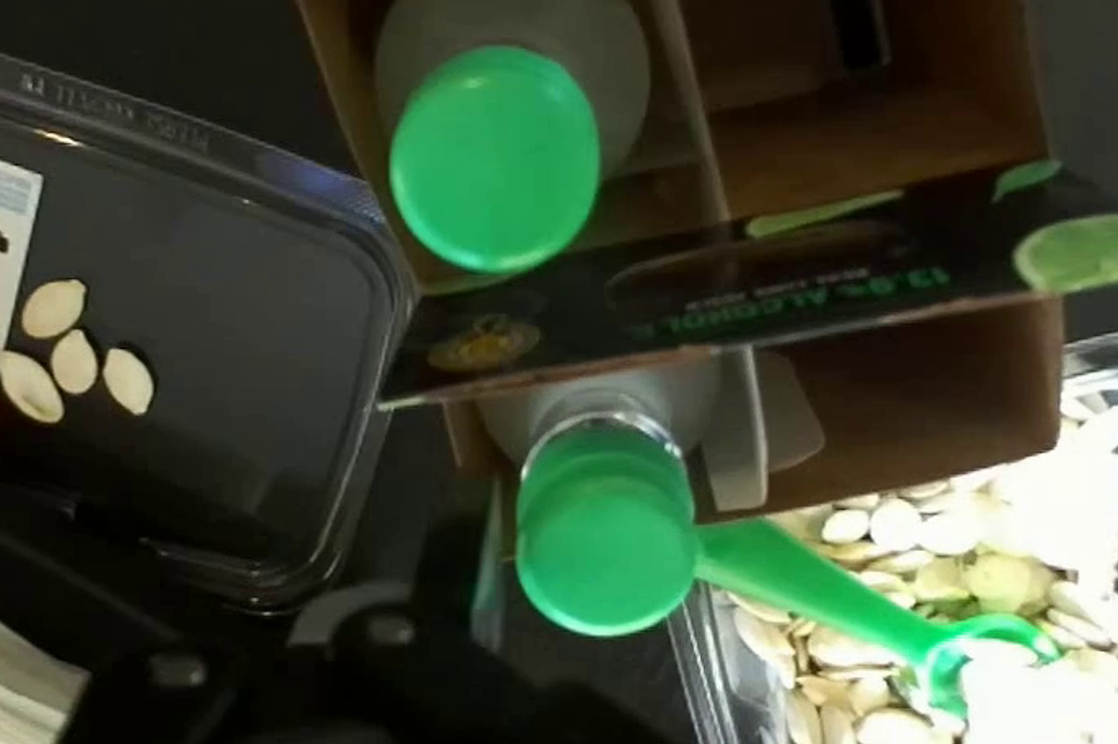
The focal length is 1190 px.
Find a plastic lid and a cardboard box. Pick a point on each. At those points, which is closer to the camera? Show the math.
Plastic lid: pixel (496, 140), depth: about 14.5 cm
Cardboard box: pixel (836, 197), depth: about 19.5 cm
Depths: 14.5 < 19.5
Closer to the camera: plastic lid
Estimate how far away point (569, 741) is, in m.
0.091
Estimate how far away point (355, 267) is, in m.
0.314
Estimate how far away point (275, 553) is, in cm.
34.3
